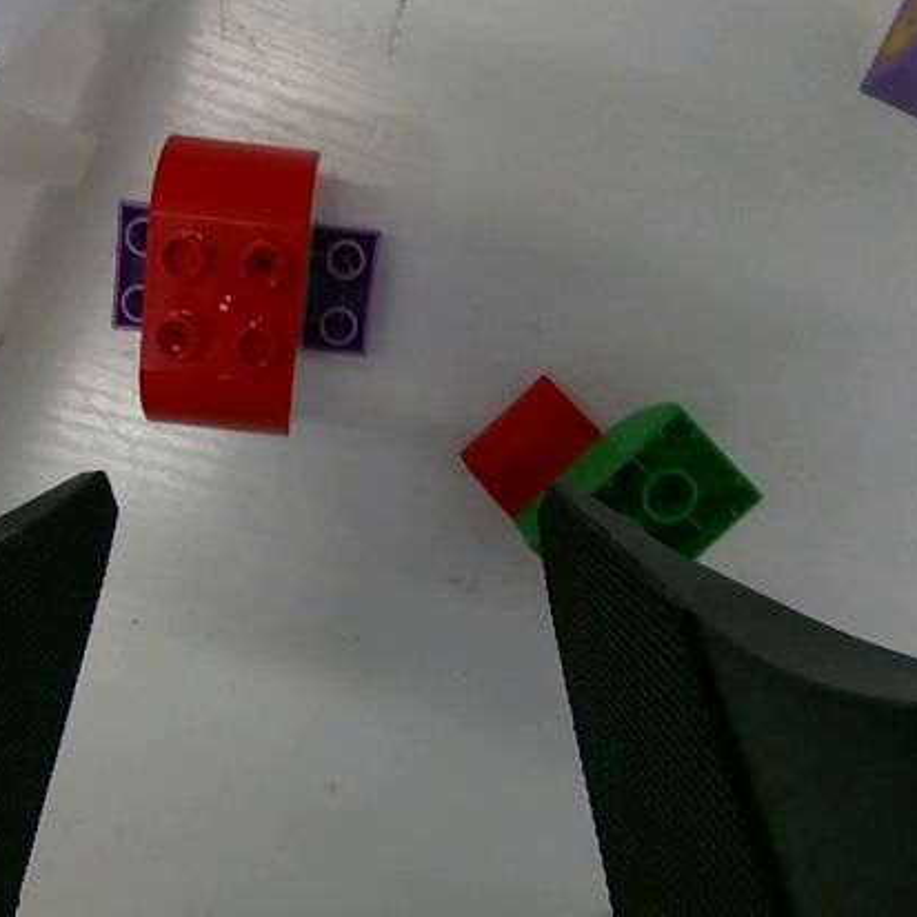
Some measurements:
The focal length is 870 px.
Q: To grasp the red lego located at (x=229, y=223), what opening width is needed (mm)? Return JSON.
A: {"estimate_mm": 31}
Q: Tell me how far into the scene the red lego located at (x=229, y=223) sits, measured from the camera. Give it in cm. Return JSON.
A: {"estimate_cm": 17.1}
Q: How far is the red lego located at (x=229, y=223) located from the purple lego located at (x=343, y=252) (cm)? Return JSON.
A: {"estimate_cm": 4.5}
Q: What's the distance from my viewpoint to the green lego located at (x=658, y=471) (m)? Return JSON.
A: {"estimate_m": 0.200}
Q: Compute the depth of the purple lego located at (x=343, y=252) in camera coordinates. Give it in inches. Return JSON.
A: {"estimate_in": 8.3}
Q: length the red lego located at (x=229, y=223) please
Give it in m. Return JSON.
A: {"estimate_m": 0.058}
